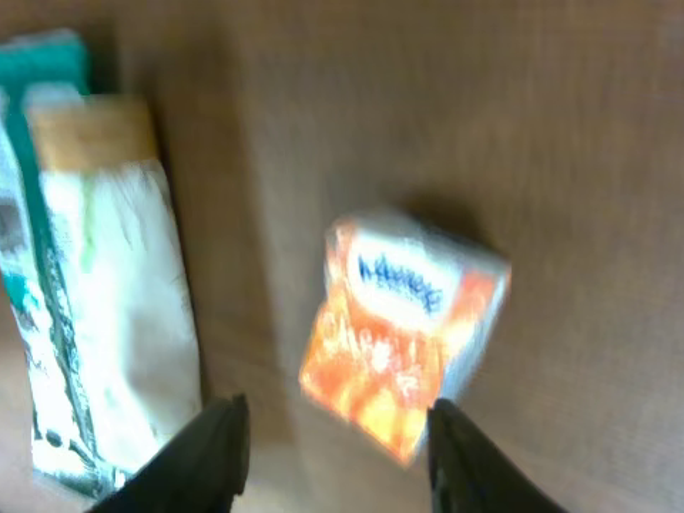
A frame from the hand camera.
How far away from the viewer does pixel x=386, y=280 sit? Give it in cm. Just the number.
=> 15
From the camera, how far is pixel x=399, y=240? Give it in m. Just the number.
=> 0.15
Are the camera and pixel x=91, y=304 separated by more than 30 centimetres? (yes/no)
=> no
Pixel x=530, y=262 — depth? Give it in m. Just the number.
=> 0.15
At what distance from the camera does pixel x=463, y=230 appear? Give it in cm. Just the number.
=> 16
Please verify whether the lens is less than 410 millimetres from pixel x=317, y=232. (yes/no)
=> yes
